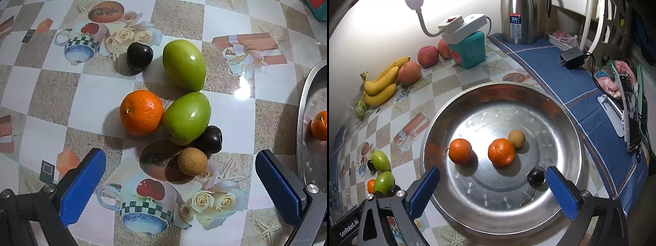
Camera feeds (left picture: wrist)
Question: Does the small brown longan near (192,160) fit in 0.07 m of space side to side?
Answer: Yes

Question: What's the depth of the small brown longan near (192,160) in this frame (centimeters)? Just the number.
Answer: 14.7

